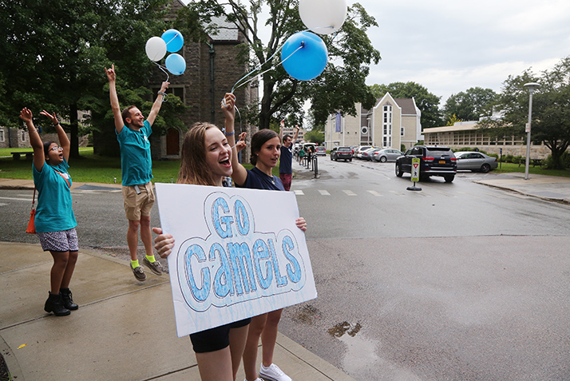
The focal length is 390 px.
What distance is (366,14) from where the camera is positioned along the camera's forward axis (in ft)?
75.1

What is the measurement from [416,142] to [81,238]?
241 feet

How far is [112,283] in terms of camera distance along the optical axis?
4441mm

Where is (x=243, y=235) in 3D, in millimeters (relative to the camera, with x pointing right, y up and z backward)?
(-232, -253, -2209)

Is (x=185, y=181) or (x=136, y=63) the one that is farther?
(x=136, y=63)

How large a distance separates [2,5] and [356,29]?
18579 millimetres

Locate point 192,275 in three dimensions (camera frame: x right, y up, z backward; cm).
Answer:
(-45, -41, -190)

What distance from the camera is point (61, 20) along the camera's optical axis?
73.7 feet

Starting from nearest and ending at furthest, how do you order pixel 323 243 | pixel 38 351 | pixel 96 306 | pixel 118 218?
pixel 38 351 < pixel 96 306 < pixel 323 243 < pixel 118 218

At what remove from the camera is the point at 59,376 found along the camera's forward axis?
2670 mm

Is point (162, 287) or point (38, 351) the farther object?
point (162, 287)

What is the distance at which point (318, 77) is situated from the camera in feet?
76.2

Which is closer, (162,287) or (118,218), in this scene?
(162,287)

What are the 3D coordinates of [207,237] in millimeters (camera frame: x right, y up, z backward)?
(-398, -244, -2021)

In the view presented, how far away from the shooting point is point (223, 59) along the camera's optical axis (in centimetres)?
2998

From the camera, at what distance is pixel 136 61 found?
961 inches

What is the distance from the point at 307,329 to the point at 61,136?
311 cm

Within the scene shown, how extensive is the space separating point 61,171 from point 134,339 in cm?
178

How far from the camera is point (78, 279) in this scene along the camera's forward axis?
455 cm

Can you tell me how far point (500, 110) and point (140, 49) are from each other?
24.3 meters

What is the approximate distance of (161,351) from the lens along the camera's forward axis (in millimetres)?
3016

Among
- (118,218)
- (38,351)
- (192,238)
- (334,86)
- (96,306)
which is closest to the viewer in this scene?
(192,238)

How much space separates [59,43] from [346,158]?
29.1m
